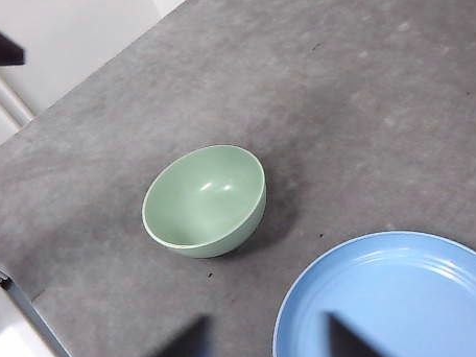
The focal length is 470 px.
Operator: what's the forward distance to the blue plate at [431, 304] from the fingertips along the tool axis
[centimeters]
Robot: Approx. 24.4 cm
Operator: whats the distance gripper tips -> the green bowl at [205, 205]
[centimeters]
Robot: Approx. 43.4 cm
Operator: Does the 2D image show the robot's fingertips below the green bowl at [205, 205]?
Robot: Yes
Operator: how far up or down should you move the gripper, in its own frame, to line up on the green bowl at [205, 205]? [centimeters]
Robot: Down by 11.6 cm
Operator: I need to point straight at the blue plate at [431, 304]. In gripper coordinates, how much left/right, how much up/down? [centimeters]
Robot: Right by 14.2 cm, down by 14.5 cm
